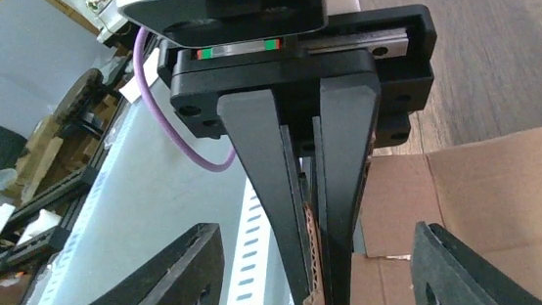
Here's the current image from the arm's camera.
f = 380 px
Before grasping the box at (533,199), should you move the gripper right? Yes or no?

yes

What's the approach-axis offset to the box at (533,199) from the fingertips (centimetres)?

8.6 centimetres

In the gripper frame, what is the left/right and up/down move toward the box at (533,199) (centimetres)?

right 11.1 centimetres, down 5.4 centimetres

